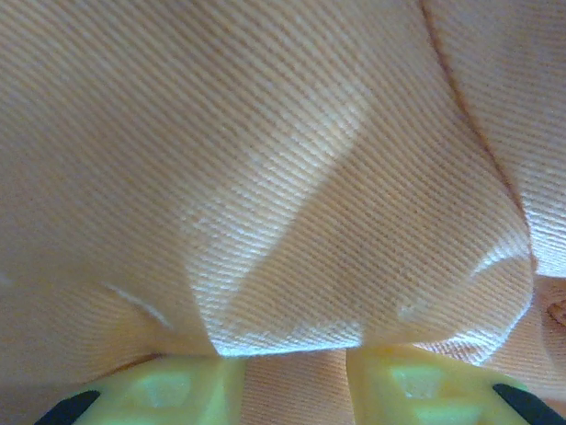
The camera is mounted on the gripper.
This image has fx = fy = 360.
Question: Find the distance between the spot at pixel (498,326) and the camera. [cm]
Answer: 7.6 centimeters.

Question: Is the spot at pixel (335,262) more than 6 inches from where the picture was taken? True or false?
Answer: False.

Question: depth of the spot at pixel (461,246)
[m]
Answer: 0.067 meters.

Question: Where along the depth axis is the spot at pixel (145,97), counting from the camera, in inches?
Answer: 2.0 inches.

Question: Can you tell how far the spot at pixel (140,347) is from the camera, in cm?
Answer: 7.4 centimeters.

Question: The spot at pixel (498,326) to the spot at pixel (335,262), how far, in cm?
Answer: 4.1 centimeters.

